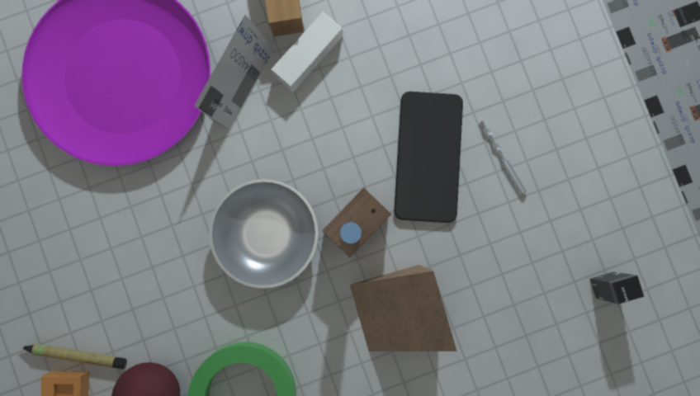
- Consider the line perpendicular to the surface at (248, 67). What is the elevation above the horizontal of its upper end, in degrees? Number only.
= 15
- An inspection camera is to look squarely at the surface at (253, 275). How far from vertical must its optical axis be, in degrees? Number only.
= 53
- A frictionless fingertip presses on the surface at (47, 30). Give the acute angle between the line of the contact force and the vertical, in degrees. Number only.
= 32
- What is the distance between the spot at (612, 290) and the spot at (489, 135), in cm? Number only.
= 20.3
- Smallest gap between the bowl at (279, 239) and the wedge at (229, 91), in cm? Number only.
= 6.9
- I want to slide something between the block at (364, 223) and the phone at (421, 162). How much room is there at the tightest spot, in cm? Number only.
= 0.7
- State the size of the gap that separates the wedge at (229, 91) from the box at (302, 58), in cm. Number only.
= 1.4
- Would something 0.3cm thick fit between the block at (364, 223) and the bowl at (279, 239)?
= Yes
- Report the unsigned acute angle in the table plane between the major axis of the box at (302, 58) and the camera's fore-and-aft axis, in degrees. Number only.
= 41
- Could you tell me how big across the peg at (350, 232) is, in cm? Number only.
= 2.0
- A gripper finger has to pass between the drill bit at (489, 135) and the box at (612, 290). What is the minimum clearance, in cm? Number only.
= 11.6
